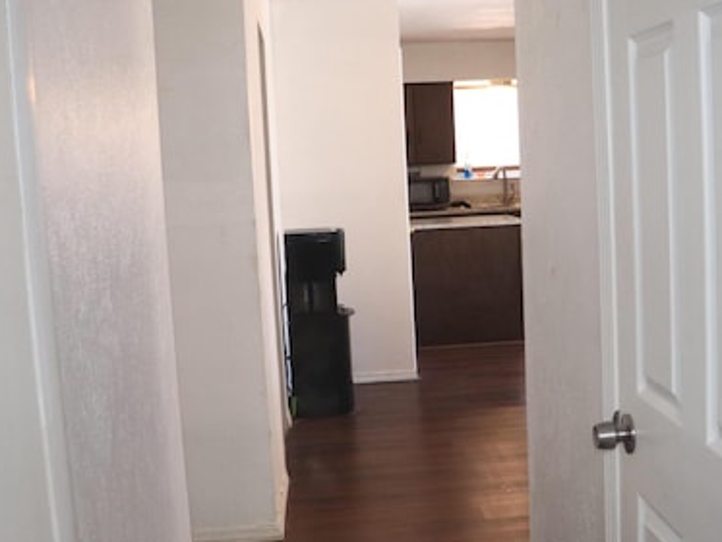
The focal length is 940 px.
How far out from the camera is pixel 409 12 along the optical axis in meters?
6.55

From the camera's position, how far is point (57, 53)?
1582 mm

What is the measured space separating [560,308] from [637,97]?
0.77 m

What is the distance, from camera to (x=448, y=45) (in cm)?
838

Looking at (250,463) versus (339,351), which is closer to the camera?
(250,463)

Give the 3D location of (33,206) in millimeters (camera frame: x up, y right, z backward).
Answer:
(97, -484, -1443)

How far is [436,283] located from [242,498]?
345 cm

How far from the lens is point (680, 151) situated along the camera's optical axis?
1335 mm

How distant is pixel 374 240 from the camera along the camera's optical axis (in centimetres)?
610

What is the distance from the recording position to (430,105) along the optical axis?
8.23 metres

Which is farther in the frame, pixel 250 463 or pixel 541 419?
pixel 250 463

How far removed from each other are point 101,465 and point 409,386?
4366 millimetres

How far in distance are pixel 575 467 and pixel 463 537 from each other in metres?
1.60

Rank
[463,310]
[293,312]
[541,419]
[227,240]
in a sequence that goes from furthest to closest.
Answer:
1. [463,310]
2. [293,312]
3. [227,240]
4. [541,419]

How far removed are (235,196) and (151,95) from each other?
4.04ft

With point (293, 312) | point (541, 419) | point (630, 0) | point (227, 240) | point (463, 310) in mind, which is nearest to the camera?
point (630, 0)

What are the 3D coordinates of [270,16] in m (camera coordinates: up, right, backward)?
(1.54, -0.55, -5.76)

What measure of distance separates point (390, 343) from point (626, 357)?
456 cm

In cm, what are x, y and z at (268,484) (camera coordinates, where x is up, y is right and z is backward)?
(-87, -37, -386)

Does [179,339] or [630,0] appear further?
[179,339]

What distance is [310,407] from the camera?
550 cm

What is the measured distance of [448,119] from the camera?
824 centimetres

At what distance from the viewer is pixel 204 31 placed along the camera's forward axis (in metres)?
3.67
